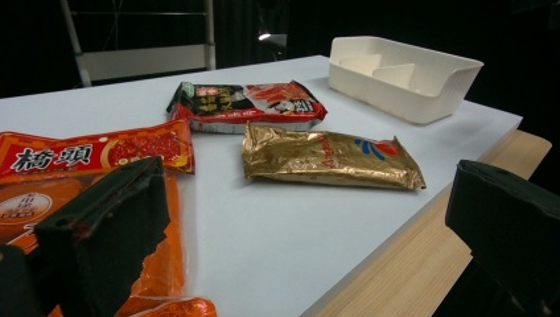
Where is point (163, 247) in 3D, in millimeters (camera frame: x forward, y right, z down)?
(198, -80, 62)

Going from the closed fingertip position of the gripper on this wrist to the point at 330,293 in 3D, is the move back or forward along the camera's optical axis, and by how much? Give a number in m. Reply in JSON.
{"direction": "forward", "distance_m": 0.090}

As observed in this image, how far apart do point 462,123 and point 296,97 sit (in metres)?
0.296

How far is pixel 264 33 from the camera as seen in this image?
2.186 m

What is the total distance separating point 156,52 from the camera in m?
1.719

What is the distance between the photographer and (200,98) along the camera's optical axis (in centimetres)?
43.5

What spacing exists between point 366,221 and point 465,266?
0.094m

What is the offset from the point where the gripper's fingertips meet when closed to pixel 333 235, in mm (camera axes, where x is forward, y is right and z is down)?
(129, 36, 59)

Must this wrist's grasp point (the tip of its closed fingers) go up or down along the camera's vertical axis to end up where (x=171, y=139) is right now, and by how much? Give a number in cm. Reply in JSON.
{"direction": "up", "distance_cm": 2.8}

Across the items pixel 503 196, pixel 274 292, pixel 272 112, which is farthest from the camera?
pixel 272 112

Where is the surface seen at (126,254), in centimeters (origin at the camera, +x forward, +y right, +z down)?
(6.6, -3.6, 2.2)

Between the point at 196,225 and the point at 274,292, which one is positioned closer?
the point at 274,292

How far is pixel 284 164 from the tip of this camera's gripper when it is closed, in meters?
0.179

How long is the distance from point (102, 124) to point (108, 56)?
58.43 inches

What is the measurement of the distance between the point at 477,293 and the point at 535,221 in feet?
0.728

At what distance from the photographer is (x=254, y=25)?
8.341 ft

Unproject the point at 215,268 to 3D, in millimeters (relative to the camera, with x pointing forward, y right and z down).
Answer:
(204, -45, 79)

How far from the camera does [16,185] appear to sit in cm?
23.6

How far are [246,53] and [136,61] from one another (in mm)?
1173

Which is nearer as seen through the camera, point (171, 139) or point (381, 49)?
point (171, 139)

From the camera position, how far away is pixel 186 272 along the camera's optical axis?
0.649 ft

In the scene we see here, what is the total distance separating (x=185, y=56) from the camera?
72.84 inches

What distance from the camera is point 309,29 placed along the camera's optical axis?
1558 millimetres

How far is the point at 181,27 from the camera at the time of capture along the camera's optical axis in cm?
194.7

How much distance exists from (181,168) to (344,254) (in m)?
0.173

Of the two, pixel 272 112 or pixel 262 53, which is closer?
pixel 272 112

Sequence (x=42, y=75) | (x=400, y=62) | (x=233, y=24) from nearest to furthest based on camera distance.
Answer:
(x=400, y=62), (x=42, y=75), (x=233, y=24)
